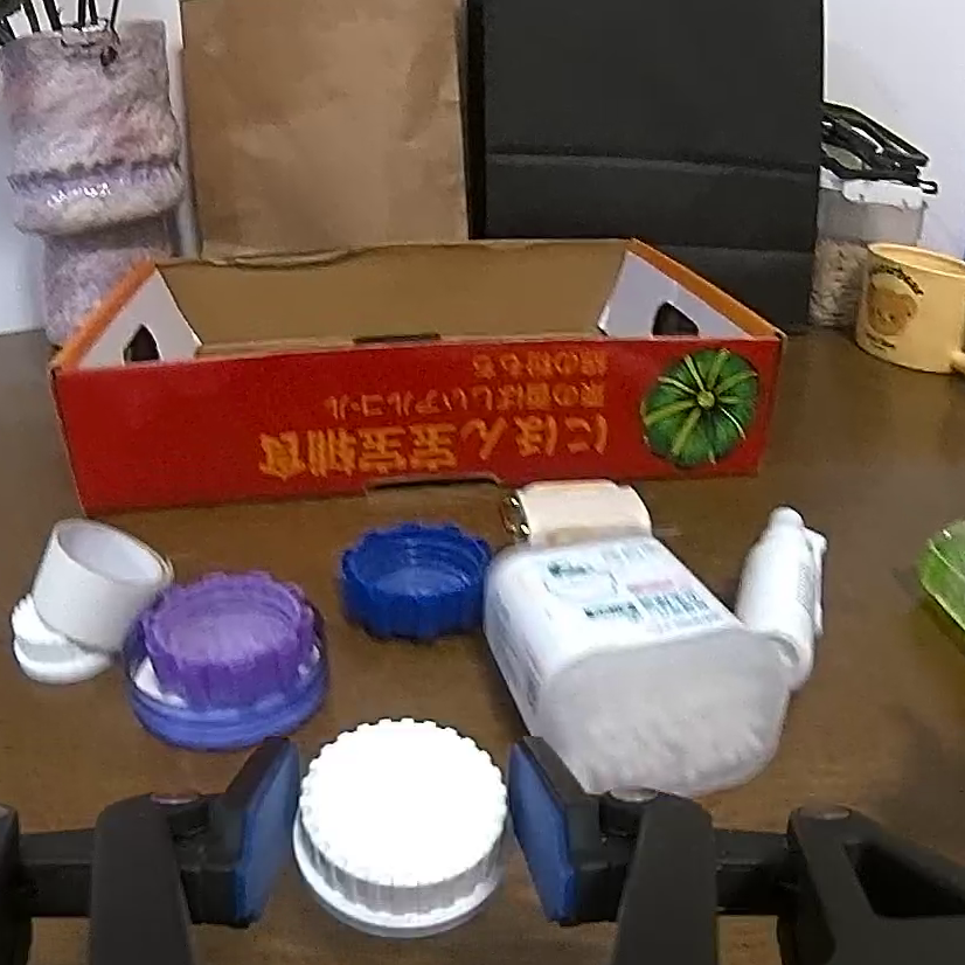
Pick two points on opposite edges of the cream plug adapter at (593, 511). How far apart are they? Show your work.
Real size ≈ 4.5 cm
Edges: (518, 515), (647, 509)
Size in the image = √((647 − 518)² + (515 − 509)²) = 129 px
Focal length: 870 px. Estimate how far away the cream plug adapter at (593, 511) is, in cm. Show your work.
Depth = focal length × real size ÷ size in the image = 870 × 4.5 ÷ 129 = 30.3 cm
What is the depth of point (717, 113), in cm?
53.3
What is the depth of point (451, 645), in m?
0.29
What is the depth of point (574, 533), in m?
0.28
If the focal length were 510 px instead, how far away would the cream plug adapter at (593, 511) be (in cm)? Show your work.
Depth = focal length × real size ÷ size in the image = 510 × 4.5 ÷ 129 = 17.8 cm
